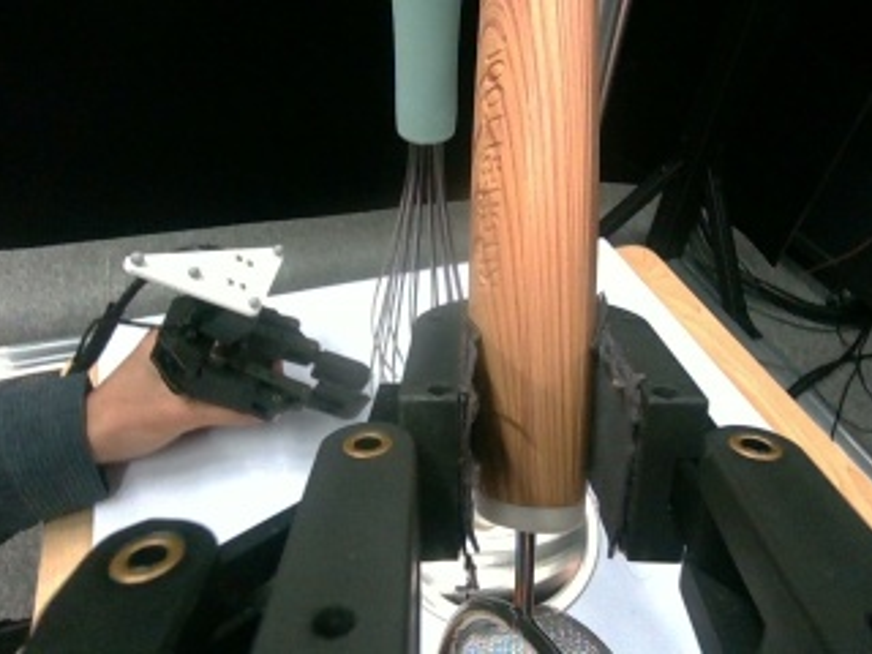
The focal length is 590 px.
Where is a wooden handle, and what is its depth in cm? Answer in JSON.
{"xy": [532, 246], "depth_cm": 9.3}
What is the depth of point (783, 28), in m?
1.220
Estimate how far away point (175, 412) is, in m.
0.375
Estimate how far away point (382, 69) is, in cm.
127.5
